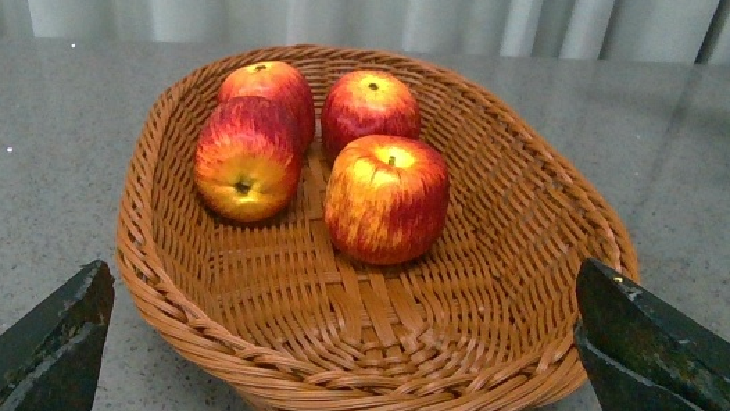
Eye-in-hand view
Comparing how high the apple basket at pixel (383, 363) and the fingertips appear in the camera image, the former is lower.
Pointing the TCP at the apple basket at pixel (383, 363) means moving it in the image down.
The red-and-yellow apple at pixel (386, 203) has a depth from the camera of 10.9 inches.
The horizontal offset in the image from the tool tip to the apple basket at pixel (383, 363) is 1.4 inches right.
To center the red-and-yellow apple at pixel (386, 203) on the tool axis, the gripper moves 1.7 inches right and 3.6 inches down.
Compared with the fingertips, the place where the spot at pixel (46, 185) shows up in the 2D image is higher.
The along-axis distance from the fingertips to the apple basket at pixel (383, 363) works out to 3.7 inches.
